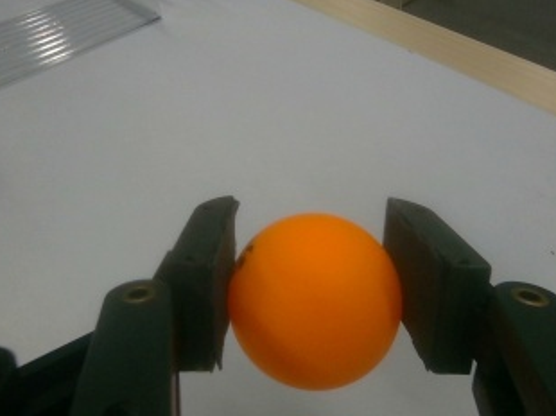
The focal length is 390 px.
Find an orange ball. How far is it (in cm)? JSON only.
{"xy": [314, 286], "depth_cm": 7.5}
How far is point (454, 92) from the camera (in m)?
0.287
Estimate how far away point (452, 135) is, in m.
0.258
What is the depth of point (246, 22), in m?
0.345
